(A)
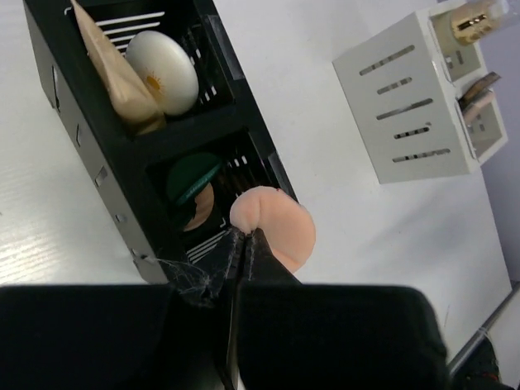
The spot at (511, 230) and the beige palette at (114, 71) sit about 0.78 metres from each other.
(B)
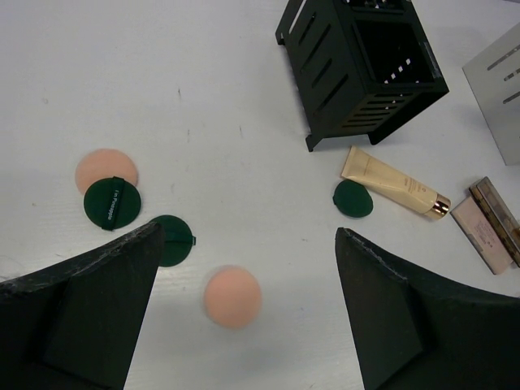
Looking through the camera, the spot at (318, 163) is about 0.41 metres away.
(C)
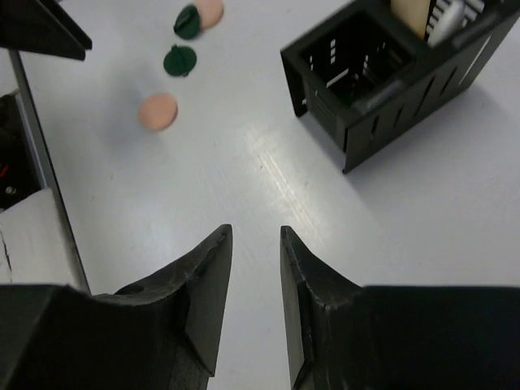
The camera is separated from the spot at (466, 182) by 0.36 metres.
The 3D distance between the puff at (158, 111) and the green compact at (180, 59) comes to 0.09 metres.
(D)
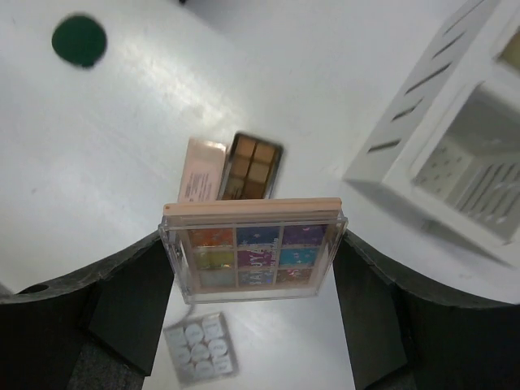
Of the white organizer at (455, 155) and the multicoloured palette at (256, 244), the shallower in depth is the multicoloured palette.
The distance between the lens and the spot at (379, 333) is 0.09 metres.
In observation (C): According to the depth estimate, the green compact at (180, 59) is 0.49 metres from the camera.
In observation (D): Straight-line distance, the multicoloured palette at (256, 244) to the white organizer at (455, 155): 0.26 metres.
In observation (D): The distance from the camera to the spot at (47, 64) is 0.33 metres.
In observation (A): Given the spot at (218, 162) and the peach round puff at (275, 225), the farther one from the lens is the spot at (218, 162).
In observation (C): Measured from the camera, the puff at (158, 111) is 0.47 metres away.
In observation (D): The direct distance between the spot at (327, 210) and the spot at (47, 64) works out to 0.36 metres.
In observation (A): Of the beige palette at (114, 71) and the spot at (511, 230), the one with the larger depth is the spot at (511, 230).
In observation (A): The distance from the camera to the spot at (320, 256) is 0.41 metres.
